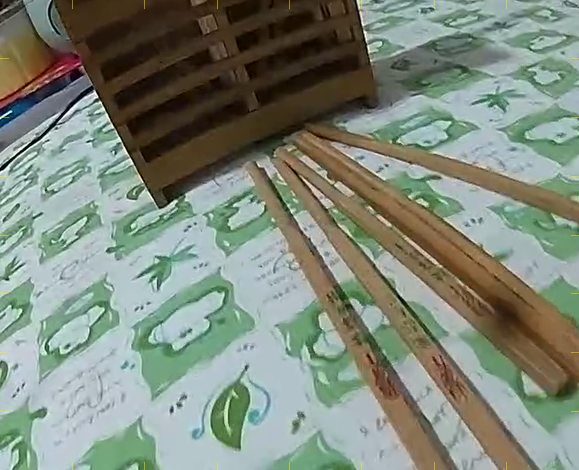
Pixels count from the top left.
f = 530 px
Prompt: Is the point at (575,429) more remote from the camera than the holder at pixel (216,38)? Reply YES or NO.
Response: NO

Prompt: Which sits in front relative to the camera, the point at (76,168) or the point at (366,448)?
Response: the point at (366,448)

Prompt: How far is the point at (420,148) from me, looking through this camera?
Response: approximately 24.8 centimetres

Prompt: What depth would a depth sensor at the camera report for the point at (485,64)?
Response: approximately 31.1 centimetres

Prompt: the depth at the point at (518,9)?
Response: approximately 39.3 centimetres

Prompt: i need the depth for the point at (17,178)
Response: approximately 43.5 centimetres

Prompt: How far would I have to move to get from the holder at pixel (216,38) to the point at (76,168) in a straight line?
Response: approximately 18.5 centimetres

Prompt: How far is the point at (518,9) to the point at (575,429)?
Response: approximately 38.9 centimetres

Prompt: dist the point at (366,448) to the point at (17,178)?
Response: approximately 42.0 centimetres

